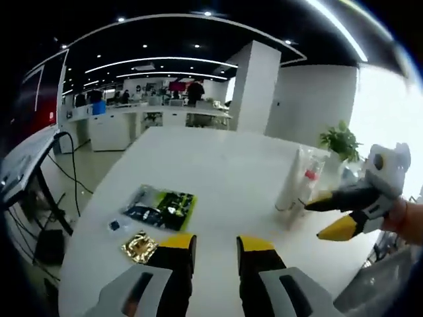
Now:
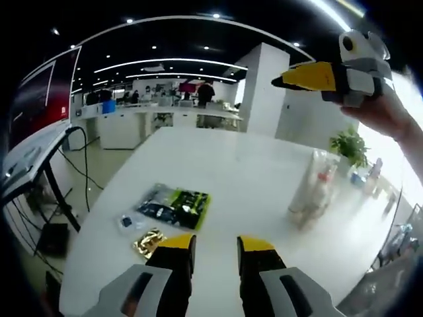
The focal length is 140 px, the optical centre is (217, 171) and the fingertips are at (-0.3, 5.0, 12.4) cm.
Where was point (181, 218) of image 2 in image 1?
[167, 220]
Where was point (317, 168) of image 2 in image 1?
[303, 165]
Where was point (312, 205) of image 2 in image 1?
[300, 203]
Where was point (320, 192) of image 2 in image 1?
[308, 190]
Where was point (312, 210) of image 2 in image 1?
[300, 208]
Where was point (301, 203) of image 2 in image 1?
[288, 201]
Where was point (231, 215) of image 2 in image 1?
[217, 215]
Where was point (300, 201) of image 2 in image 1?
[287, 199]
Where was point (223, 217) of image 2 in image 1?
[209, 218]
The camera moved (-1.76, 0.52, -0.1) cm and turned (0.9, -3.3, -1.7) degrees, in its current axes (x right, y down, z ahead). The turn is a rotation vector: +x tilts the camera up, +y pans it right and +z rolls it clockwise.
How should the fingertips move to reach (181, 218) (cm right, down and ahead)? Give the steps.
In image 1: (167, 220)
Lens distortion: small
With the camera's turn undone = (167, 220) rotated by (-0.9, 3.3, 1.7) degrees = (174, 220)
Shift in x = 174 - 181 = -7 px, too small to triangulate
Depth by eye: about 27.2 cm
Right of the camera: about -7.4 cm
Down from the camera: about 9.8 cm
Offset = (right, down, depth) - fingertips = (-7.4, 9.8, 27.2) - (-0.3, 5.0, 12.4) = (-7.1, 4.8, 14.8) cm
Between the fingers? no
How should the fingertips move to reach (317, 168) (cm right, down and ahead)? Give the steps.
In image 1: (303, 165)
Lens distortion: too large to triangulate
Depth by eye: about 23.9 cm
Right of the camera: about 21.0 cm
Down from the camera: about -0.7 cm
Offset = (right, down, depth) - fingertips = (21.0, -0.7, 23.9) - (-0.3, 5.0, 12.4) = (21.3, -5.7, 11.5) cm
Between the fingers? no
